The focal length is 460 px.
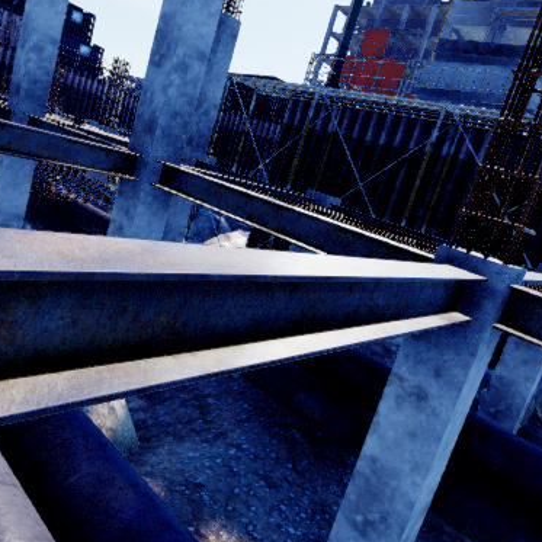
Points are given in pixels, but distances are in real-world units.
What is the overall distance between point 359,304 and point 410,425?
7.29 feet

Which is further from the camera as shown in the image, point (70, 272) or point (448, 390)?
point (448, 390)

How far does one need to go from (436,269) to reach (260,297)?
200cm

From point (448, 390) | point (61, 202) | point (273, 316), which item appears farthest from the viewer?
point (61, 202)

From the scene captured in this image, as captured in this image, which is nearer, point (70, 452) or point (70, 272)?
point (70, 272)

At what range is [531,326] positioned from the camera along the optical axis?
399cm

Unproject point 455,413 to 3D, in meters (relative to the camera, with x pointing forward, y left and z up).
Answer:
(4.19, -1.59, -1.22)

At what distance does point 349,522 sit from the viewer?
15.3ft

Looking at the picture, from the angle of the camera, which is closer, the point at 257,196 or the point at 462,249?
the point at 462,249

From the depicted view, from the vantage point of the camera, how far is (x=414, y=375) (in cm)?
430

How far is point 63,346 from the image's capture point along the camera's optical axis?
1271mm

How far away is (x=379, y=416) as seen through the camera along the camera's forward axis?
14.8 ft

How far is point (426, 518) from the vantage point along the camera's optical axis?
729 centimetres

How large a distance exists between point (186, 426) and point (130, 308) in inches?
296

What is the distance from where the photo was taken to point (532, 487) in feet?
19.1

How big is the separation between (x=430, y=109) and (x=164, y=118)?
29.8 ft

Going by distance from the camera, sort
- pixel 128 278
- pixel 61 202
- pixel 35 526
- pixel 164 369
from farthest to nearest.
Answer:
1. pixel 61 202
2. pixel 35 526
3. pixel 164 369
4. pixel 128 278

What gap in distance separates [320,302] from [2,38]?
1521 inches

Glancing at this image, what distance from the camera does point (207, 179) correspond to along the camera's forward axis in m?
6.15

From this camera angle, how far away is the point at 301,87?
1523 centimetres

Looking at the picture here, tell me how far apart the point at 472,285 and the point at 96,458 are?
3367 millimetres

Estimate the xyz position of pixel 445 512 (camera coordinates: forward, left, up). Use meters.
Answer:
(6.12, -2.17, -3.01)

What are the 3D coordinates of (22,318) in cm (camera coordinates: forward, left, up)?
(115, 63, -12)
